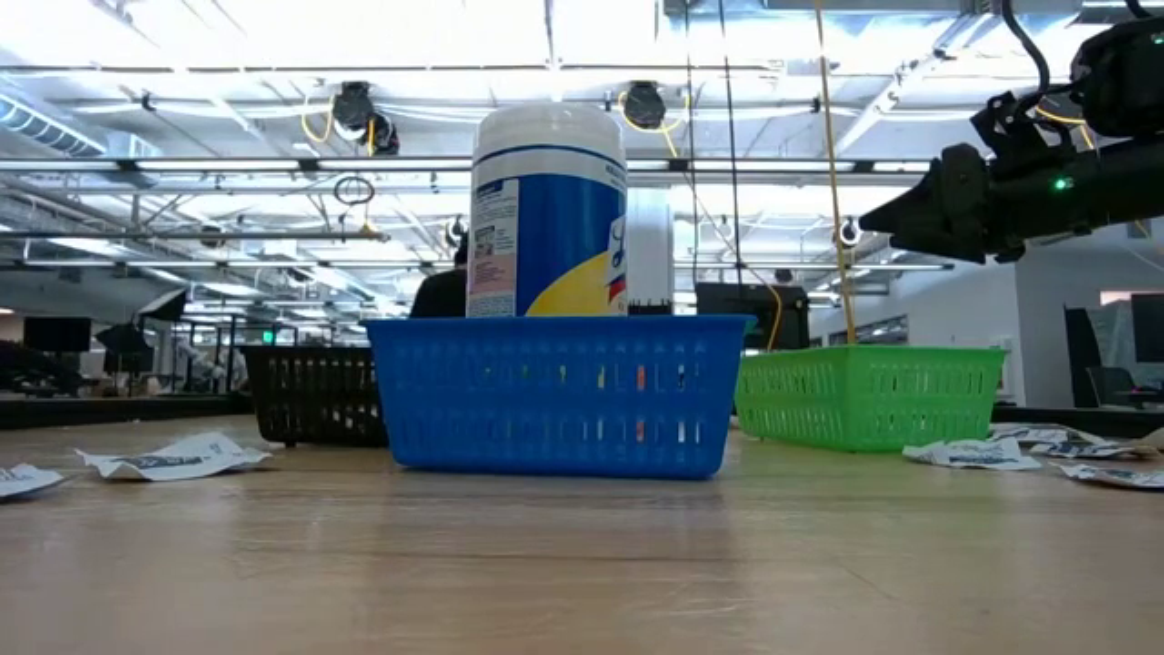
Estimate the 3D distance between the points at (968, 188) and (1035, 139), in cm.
9.2
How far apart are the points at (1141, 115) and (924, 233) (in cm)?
15.0
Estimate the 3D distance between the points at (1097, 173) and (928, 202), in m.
0.104
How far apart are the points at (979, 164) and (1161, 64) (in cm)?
13.1
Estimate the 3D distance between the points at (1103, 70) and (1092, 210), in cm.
10.0
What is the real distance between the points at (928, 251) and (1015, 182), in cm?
10.7
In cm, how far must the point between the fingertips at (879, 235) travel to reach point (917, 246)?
4.4
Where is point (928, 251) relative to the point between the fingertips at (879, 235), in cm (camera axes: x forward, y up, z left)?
0.6, -1.4, -4.9
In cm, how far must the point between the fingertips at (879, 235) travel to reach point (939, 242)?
5.7
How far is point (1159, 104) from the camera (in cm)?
40.3
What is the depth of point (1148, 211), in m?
0.414
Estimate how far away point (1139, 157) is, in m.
0.404
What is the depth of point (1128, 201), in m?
0.412
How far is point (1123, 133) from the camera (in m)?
0.433
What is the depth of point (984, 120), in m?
0.457
